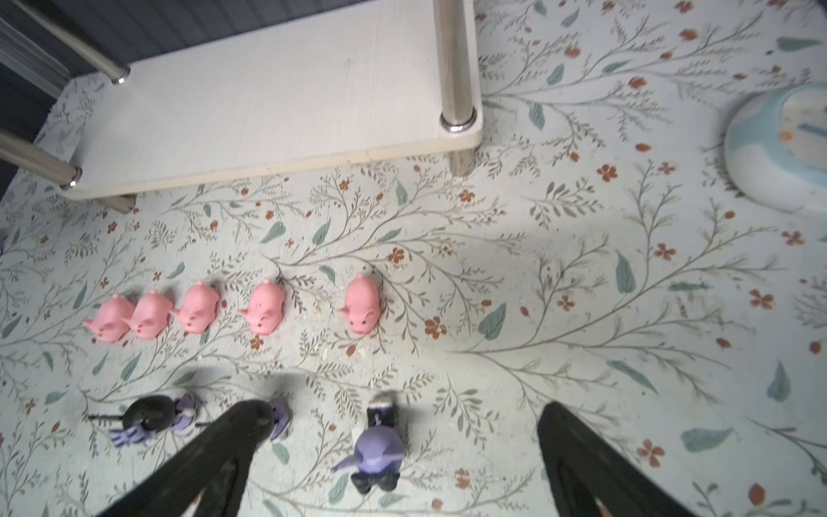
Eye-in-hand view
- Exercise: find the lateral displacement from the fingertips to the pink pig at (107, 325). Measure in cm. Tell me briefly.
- Laterally, the pink pig at (107, 325) lies away from the gripper tips by 31.4 centimetres left.
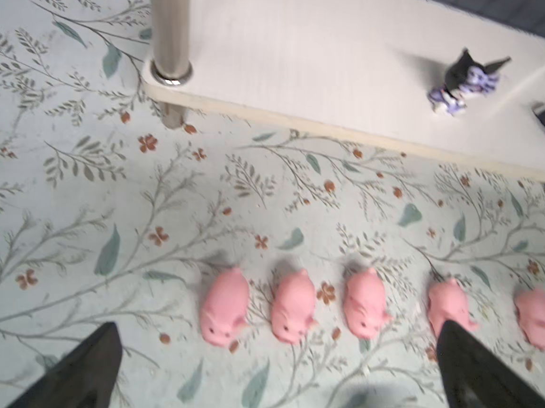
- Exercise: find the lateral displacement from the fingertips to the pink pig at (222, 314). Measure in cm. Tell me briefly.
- Laterally, the pink pig at (222, 314) lies away from the gripper tips by 3.7 centimetres left.
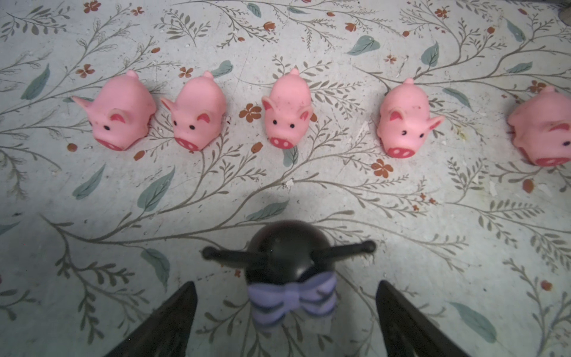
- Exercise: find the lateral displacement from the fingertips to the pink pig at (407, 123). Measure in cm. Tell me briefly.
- Laterally, the pink pig at (407, 123) lies away from the gripper tips by 7.8 centimetres right.
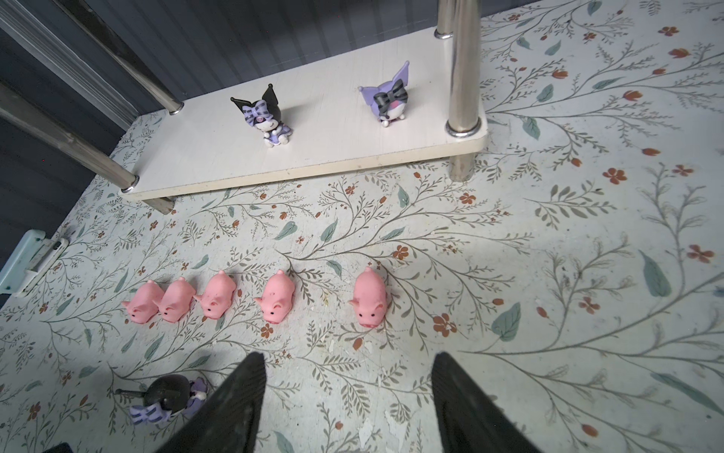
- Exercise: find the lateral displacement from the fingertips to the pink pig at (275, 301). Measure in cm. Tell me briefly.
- Laterally, the pink pig at (275, 301) lies away from the gripper tips by 7.2 centimetres left.
